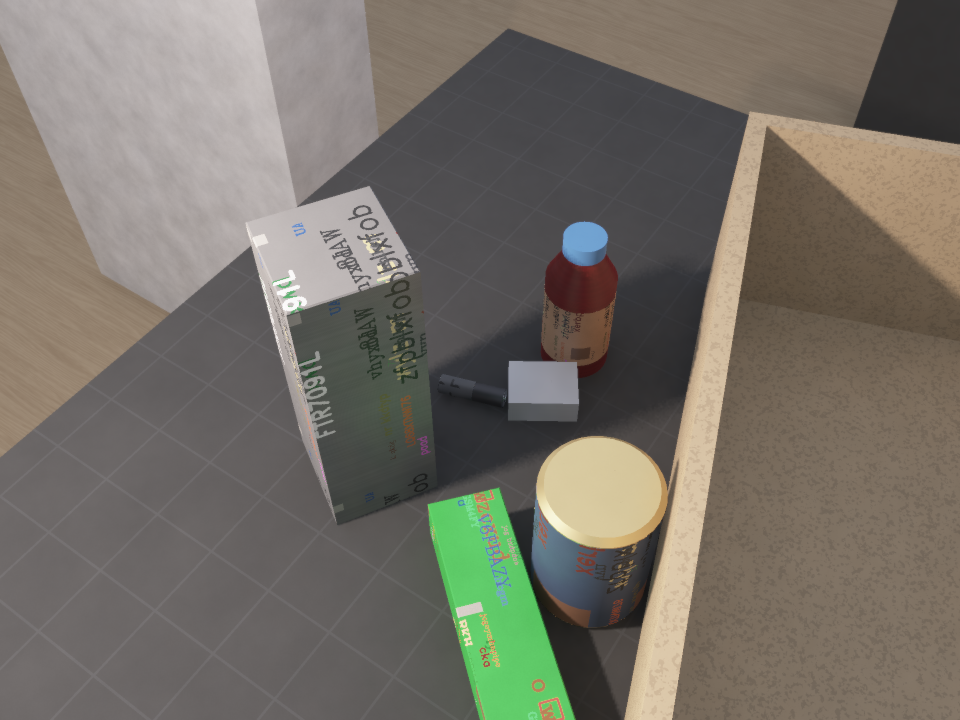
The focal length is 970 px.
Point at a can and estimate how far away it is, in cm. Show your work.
Location: (595, 529)
Edge pixels: (534, 515), (655, 547)
Size in pixels = √((655 - 534)² + (547 - 515)²) = 125 px
Physical size ≈ 7.0 cm
Distance = focal length · physical size / size in pixels = 970 · 7.0 / 125 = 54.3 cm
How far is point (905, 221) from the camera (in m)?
0.68
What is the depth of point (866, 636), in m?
0.60
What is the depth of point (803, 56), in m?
2.56
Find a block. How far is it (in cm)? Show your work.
Location: (543, 391)
Edge pixels: (508, 390), (577, 391)
Size in pixels = √((577 - 508)² + (391 - 390)²) = 69 px
Physical size ≈ 5.0 cm
Distance = focal length · physical size / size in pixels = 970 · 5.0 / 69 = 70.3 cm
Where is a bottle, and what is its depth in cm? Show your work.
Location: (579, 300)
Edge pixels: (544, 294), (614, 303)
Size in pixels = √((614 - 544)² + (303 - 294)²) = 71 px
Physical size ≈ 4.9 cm
Distance = focal length · physical size / size in pixels = 970 · 4.9 / 71 = 66.9 cm
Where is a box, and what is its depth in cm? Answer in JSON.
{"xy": [351, 347], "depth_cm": 52.9}
